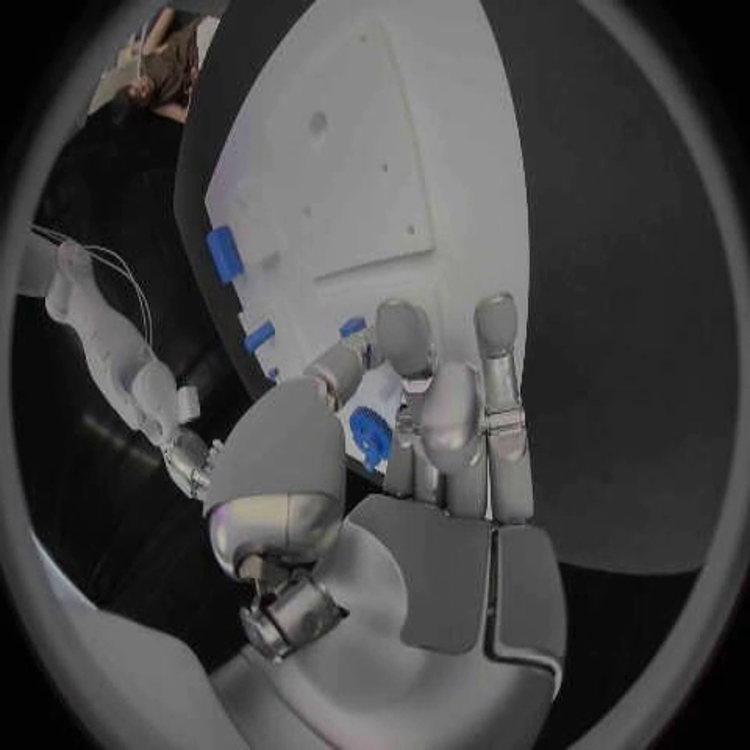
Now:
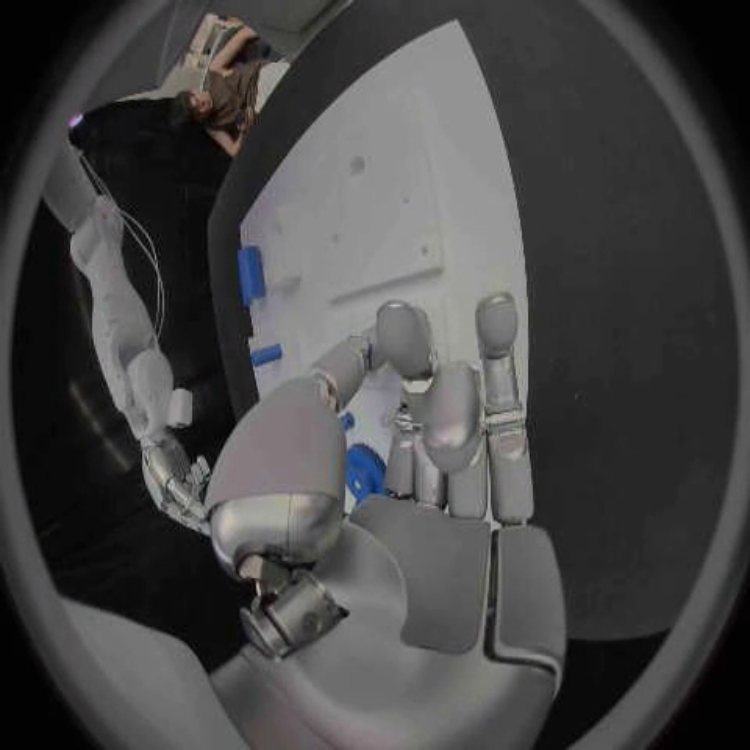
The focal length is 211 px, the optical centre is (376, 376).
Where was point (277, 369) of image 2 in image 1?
[273, 345]
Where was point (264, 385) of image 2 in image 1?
[264, 359]
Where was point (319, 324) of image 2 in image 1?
[307, 301]
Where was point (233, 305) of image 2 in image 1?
[216, 281]
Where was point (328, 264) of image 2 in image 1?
[305, 242]
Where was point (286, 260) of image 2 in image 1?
[259, 237]
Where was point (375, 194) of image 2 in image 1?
[345, 160]
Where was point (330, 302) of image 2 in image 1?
[314, 280]
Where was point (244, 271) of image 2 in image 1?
[218, 256]
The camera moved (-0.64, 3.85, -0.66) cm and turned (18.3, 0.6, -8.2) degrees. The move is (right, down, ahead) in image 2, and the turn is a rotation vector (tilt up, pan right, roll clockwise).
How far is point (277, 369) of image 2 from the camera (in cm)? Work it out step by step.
In image 1: (273, 345)
Lens distortion: too large to triangulate
Estimated depth: about 28.8 cm
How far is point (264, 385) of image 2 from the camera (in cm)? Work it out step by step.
In image 1: (264, 359)
Lens distortion: too large to triangulate
Estimated depth: about 33.0 cm
